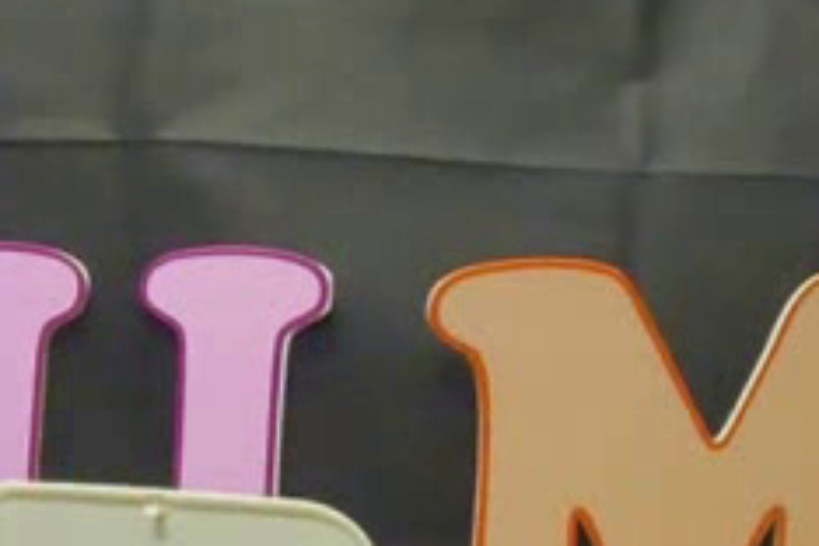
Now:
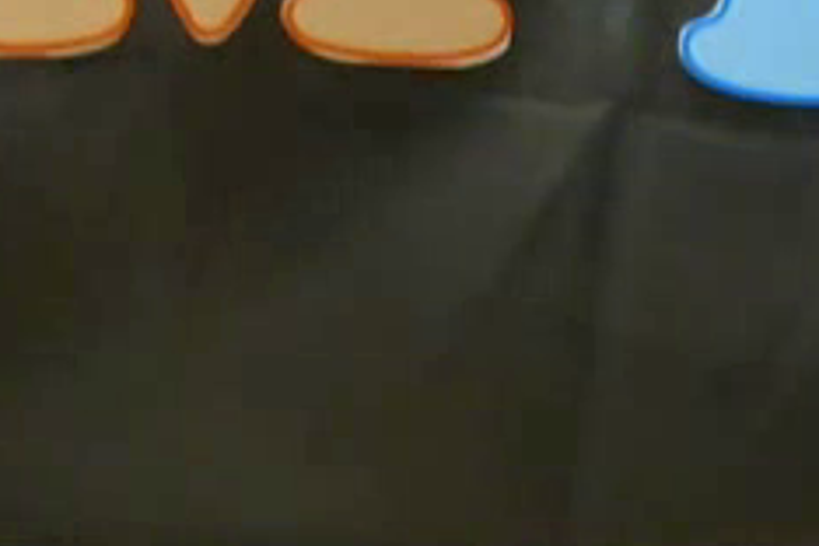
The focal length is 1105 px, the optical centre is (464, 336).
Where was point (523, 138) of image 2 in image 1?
out of view
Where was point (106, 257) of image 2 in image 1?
out of view
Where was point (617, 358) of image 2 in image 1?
out of view
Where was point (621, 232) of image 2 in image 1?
out of view
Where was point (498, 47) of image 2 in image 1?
out of view
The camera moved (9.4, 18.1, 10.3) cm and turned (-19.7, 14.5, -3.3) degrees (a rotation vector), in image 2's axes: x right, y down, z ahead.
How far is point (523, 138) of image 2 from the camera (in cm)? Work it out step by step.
Match in image 1: out of view, so can't triangulate
Estimated depth ≈ 63.9 cm
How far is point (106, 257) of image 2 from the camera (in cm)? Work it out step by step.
Match in image 1: out of view, so can't triangulate
Estimated depth ≈ 60.6 cm
